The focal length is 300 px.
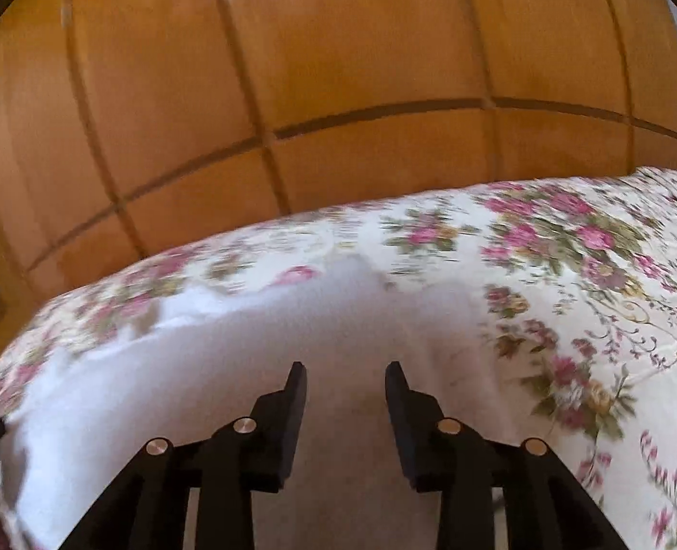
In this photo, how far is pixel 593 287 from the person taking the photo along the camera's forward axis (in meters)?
0.186

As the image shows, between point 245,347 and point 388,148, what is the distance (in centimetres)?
40.8

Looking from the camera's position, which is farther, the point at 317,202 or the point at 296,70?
the point at 317,202

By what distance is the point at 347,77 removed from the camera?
400 mm

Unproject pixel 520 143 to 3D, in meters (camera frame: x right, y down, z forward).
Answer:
(0.326, -0.246, 0.423)

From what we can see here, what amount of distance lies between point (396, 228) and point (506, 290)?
0.153m

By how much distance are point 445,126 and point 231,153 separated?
0.373 metres

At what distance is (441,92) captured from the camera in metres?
0.398

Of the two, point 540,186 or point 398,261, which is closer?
point 398,261

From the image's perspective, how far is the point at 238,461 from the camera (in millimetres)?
61

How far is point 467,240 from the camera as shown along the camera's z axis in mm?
277

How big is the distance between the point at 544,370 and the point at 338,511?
13.6 centimetres

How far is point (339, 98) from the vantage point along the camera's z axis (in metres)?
0.421

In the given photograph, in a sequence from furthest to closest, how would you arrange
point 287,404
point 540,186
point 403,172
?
point 403,172 → point 540,186 → point 287,404

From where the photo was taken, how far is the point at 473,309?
0.643 ft

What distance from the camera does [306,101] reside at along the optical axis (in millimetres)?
427

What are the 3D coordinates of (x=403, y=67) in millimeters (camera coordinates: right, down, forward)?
(102, -337, 382)
